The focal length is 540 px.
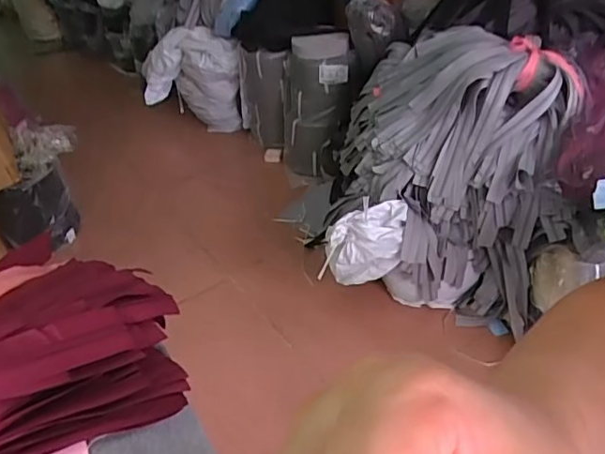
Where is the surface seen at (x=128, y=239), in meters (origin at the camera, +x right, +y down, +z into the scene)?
(-0.559, 0.041, 1.721)

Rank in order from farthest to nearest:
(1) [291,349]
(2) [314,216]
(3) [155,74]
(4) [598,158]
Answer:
(3) [155,74], (2) [314,216], (1) [291,349], (4) [598,158]

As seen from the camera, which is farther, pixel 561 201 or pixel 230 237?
pixel 230 237

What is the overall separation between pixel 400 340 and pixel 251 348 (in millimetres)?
374

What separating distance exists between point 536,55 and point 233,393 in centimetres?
105.7

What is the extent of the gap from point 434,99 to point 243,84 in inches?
28.30

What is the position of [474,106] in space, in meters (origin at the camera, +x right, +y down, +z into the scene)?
(0.403, -0.283, 1.291)

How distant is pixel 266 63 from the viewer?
171.0 centimetres

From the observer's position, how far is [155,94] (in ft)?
6.57

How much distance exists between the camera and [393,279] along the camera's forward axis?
135.0cm

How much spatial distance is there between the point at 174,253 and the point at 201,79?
61.6 cm

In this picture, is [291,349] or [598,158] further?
[291,349]

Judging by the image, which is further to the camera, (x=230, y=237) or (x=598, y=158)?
(x=230, y=237)

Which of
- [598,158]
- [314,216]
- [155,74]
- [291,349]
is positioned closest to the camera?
[598,158]

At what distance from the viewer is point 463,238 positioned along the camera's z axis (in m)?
1.30

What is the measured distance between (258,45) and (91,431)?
4.878 ft

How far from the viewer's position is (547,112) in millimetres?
1279

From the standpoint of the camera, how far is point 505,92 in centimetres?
128.9

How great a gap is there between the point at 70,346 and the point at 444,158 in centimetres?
107.5

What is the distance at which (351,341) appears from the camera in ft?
4.38

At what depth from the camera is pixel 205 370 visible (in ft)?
4.05

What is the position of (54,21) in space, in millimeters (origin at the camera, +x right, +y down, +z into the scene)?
(-1177, -979, 2528)

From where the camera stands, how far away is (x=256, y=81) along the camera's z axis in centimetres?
175.1
